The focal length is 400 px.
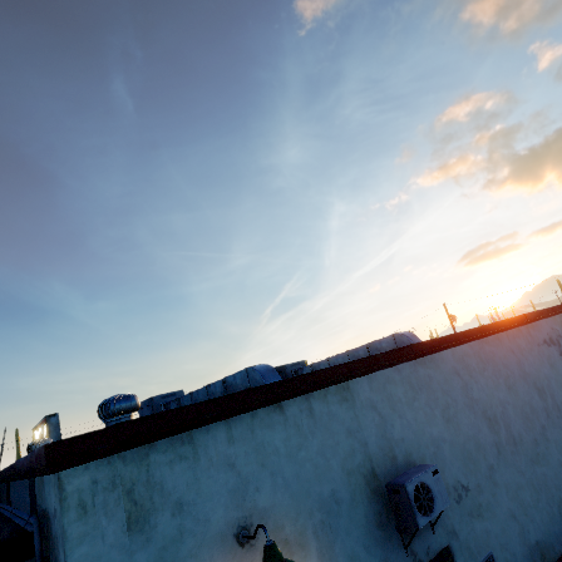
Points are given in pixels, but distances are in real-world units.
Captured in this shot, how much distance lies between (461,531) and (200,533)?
4.28m

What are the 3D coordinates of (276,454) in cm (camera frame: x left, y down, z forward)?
(4, 213, 500)

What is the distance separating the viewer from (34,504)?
5031 mm

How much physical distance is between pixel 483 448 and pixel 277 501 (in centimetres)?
448

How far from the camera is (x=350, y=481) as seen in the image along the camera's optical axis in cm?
544

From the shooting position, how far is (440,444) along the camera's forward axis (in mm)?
6663

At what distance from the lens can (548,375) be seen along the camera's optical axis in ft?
31.9

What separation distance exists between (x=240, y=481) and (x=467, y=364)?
5375 millimetres

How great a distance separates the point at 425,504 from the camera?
5.44 meters

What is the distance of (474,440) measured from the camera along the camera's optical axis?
7186 mm

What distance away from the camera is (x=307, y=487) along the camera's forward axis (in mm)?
5067

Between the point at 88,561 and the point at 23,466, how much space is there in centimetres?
221

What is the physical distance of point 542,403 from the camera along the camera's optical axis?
9.03 metres

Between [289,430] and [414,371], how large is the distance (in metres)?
2.86

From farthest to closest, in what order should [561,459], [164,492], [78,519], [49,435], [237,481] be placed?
[49,435] → [561,459] → [237,481] → [164,492] → [78,519]

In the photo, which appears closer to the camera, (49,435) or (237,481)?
(237,481)

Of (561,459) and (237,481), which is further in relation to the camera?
(561,459)

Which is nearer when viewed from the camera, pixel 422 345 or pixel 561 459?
pixel 422 345

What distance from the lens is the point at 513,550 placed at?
263 inches

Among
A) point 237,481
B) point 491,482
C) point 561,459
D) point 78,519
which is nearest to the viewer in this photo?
point 78,519

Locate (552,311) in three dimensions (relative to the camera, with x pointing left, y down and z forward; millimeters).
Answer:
(-7793, 922, 11140)

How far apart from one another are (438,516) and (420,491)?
2.34 ft

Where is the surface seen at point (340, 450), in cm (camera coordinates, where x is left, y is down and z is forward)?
(-83, 233, 553)
